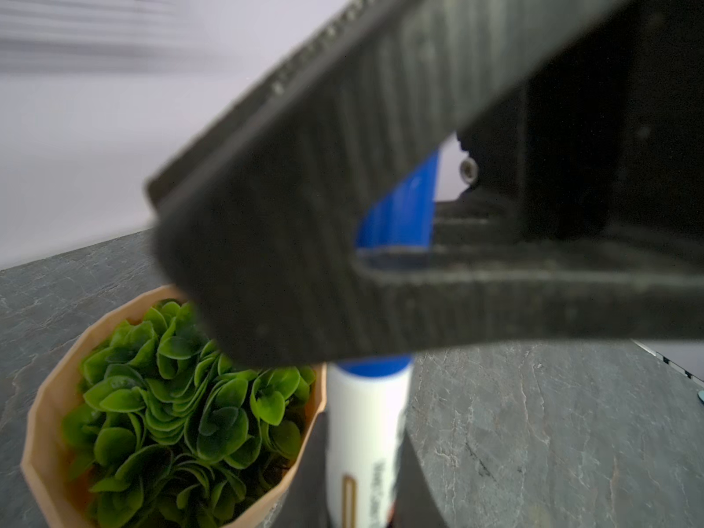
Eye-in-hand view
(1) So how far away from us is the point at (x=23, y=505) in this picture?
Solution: 20 cm
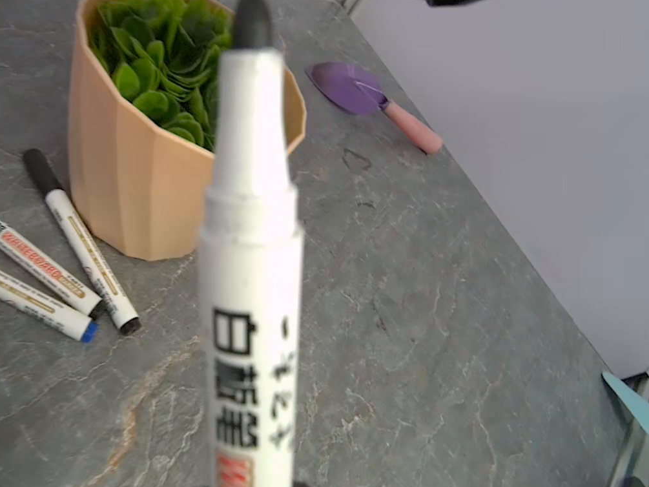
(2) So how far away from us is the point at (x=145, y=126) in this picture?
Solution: 19 cm
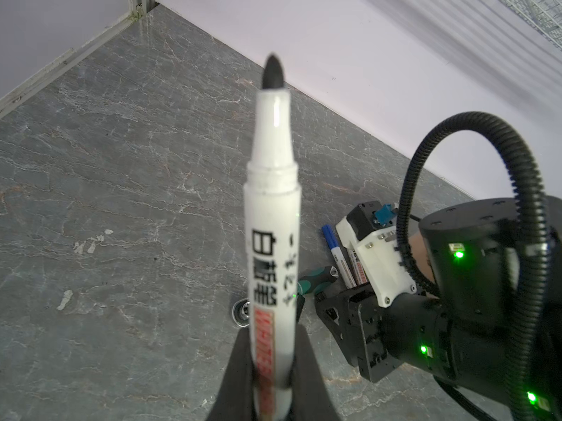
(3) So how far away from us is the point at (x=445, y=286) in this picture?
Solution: 17 cm
